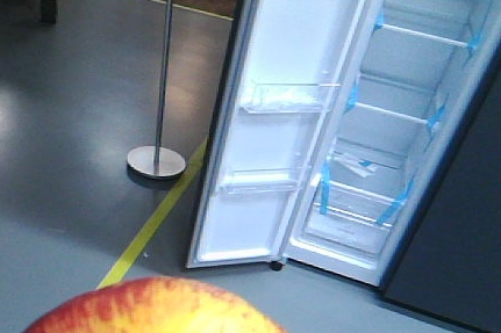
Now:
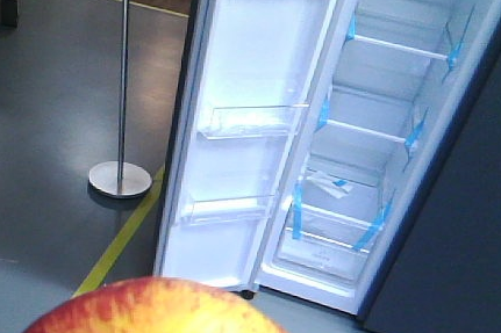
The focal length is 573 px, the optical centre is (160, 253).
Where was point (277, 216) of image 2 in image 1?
[306, 192]
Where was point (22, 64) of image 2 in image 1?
[61, 57]
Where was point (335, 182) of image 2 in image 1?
[361, 163]
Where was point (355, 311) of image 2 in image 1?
[376, 282]
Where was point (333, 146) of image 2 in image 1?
[359, 131]
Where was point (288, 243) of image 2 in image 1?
[316, 218]
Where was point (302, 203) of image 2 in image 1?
[330, 180]
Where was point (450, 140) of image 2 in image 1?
[469, 119]
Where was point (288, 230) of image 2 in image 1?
[316, 205]
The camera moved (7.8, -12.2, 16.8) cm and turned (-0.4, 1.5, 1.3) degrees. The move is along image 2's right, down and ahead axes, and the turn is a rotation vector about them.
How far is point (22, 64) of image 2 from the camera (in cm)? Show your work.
Match in image 1: (61, 57)
Lens distortion: small
Corrected for the turn = (61, 57) rotated by (0.4, -1.5, -1.3) degrees = (41, 54)
Disparity in x = 41 - 22 = 19 px
Pixels from centre = 41 - 160 = -119 px
Depth = (focal length * move right - pixels from centre * move ahead) / disparity = (573 * 7.8 - (-119) * 16.8) / 19 = (4469.4 - (-1999.2)) / 19 = 6468.6 / 19 = 340.5 cm
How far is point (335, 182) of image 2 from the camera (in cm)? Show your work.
Match in image 1: (361, 163)
Lens distortion: small
Corrected for the turn = (361, 163) rotated by (0.4, -1.5, -1.3) degrees = (342, 155)
Disparity in y = 155 - 182 = -27 px
Pixels from centre = 155 - 253 = -98 px
Depth = (focal length * move down - pixels from centre * move ahead) / disparity = (573 * (-12.2) - (-98) * 16.8) / (-27) = (-6990.6 - (-1646.4)) / (-27) = -5344.2 / (-27) = 197.9 cm
